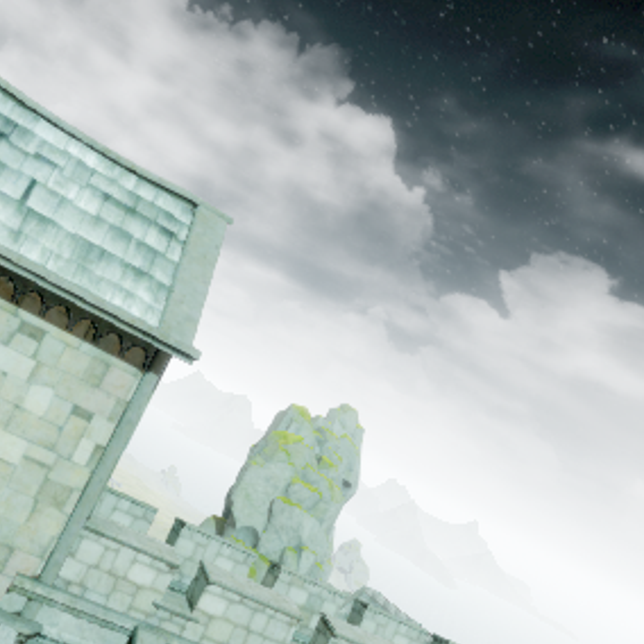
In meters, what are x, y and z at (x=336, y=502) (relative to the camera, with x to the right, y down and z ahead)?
(0.52, 13.66, 59.35)

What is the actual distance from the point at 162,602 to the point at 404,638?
9619 millimetres

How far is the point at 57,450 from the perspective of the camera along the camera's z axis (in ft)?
42.5

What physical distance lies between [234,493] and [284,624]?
43.7 meters

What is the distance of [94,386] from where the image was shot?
43.2 ft

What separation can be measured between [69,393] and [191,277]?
3172mm

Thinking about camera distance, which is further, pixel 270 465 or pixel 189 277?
pixel 270 465

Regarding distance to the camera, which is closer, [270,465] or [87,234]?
[87,234]

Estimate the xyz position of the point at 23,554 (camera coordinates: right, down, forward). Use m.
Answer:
(-5.43, 4.19, 12.84)

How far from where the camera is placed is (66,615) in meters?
13.4

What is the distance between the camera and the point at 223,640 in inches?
594

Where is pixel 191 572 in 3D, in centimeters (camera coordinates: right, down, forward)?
(-335, 609, 1832)

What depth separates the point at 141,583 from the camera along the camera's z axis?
14.1 m

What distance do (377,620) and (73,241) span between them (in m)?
14.1

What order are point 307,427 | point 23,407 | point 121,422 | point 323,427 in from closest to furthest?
point 23,407 → point 121,422 → point 307,427 → point 323,427

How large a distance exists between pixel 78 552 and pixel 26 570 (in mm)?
973

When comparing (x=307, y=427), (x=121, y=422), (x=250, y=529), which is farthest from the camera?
(x=307, y=427)

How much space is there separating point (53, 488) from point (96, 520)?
120cm

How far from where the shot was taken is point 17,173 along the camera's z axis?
12.0 meters

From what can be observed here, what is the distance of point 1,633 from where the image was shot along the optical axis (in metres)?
12.5

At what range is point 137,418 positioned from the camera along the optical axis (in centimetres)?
1360

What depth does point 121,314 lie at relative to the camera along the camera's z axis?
12.5 meters

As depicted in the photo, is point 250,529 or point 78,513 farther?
point 250,529
